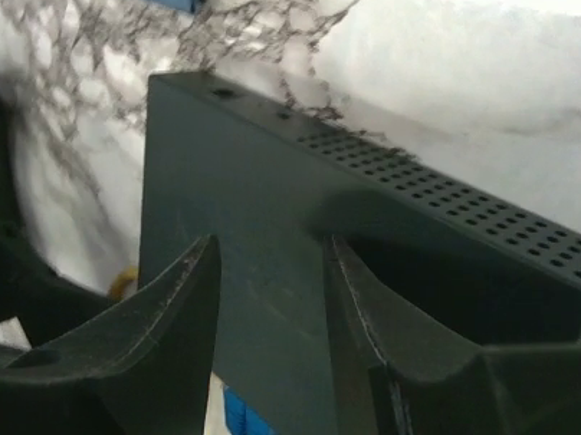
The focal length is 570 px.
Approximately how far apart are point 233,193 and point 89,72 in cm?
15.1

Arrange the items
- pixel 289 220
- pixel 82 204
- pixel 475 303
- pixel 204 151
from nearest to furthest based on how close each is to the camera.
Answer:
pixel 475 303 → pixel 289 220 → pixel 204 151 → pixel 82 204

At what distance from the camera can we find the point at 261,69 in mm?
193

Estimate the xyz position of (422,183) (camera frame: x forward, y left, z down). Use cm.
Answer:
(14.4, -3.4, -0.9)

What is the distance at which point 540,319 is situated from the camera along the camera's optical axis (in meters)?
0.116

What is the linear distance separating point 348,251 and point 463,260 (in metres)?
0.025

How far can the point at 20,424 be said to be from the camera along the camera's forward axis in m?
0.049

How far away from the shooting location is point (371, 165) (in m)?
0.149

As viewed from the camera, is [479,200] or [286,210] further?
[286,210]

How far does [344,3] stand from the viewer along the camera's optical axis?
0.532 feet

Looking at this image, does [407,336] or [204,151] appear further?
[204,151]

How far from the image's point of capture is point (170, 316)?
92 millimetres

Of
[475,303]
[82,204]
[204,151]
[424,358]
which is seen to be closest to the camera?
[424,358]

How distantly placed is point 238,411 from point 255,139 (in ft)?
0.372

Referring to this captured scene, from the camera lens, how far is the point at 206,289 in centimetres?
12.5

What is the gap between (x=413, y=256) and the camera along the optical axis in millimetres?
136

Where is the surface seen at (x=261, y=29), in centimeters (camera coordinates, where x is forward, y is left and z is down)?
(18.9, 1.0, -6.4)

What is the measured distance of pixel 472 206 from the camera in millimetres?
135

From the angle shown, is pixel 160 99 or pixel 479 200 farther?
pixel 160 99

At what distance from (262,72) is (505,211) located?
98mm

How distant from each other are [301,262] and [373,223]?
0.099ft

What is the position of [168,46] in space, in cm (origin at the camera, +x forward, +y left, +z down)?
(22.9, 5.0, -7.1)

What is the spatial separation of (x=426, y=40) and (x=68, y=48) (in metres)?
0.219
